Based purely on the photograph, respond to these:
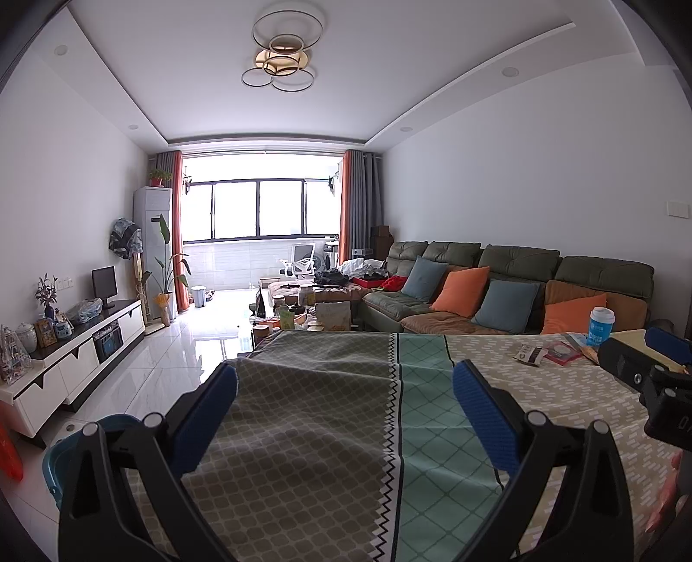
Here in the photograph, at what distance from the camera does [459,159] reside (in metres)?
2.275

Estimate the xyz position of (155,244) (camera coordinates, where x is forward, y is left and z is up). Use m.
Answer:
(2.528, 2.282, 0.514)

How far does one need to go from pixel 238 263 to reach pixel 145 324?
94.17 inches

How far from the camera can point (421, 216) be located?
2989 millimetres

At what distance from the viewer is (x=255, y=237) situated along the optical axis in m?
4.661

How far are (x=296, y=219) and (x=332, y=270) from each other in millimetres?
2283

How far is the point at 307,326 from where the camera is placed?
1.207 meters

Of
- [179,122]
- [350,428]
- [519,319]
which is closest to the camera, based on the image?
[350,428]

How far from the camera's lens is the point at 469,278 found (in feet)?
5.777

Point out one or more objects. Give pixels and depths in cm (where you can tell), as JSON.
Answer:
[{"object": "patterned tablecloth", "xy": [303, 411], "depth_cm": 25.2}, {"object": "black-and-white wrapper", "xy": [531, 355], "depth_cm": 34.0}, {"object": "red packet", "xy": [562, 351], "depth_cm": 34.1}, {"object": "blue cup", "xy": [601, 327]}, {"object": "blue bin", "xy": [69, 450]}]

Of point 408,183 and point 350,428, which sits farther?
point 408,183

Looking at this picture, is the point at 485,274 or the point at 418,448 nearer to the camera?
the point at 418,448

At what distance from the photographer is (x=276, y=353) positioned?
0.391 m

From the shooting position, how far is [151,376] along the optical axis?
1.481 m

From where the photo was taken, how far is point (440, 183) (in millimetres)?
2606

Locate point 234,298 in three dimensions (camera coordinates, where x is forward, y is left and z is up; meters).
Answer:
(4.098, 1.860, -0.174)

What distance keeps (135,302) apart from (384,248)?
3114 millimetres

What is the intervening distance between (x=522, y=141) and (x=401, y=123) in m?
1.592
